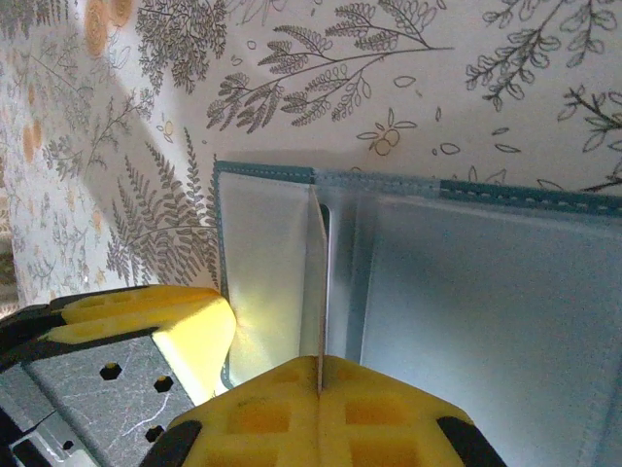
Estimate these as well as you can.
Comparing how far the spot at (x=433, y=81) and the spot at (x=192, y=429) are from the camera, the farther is the spot at (x=433, y=81).
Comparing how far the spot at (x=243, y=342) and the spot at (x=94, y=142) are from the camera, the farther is the spot at (x=94, y=142).
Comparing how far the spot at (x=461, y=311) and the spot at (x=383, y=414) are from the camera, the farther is the spot at (x=461, y=311).
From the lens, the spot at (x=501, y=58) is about 8.9 cm away.
